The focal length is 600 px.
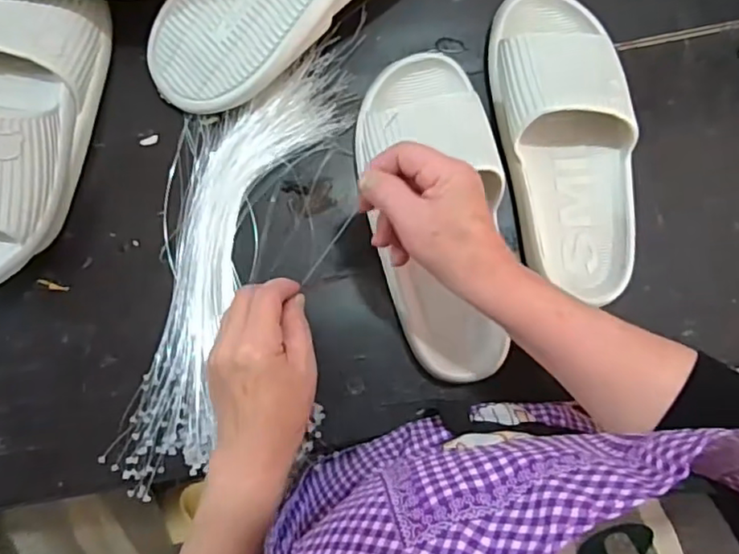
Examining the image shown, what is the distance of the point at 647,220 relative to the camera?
0.515 metres

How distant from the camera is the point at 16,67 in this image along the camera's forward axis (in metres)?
0.448

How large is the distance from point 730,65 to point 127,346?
1.872ft

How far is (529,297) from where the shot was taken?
0.369 m

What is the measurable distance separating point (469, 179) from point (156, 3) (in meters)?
0.306

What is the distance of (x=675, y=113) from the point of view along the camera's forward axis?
1.729 ft

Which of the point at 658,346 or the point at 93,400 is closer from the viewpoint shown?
the point at 658,346

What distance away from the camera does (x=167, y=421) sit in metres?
0.466

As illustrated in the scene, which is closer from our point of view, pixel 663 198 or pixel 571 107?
pixel 571 107

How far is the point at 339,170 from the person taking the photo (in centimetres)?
50.5

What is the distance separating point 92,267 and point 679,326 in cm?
48.6

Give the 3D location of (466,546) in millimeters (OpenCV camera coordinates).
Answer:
(38, 104, 244)

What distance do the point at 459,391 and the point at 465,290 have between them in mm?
144

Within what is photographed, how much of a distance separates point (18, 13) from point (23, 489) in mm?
368

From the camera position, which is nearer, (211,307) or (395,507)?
(395,507)

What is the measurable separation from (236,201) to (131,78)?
14.5 cm

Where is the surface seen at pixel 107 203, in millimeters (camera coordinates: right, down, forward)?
(-221, -63, 498)

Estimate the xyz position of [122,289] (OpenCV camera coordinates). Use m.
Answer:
(-0.200, 0.009, 0.485)

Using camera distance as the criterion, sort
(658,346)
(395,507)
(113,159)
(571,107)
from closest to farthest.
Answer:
(395,507), (658,346), (571,107), (113,159)

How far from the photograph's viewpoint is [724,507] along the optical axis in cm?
24.7

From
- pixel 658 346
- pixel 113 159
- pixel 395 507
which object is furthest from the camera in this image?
pixel 113 159

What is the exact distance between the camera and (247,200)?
1.614 ft

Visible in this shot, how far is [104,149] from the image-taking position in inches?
19.76
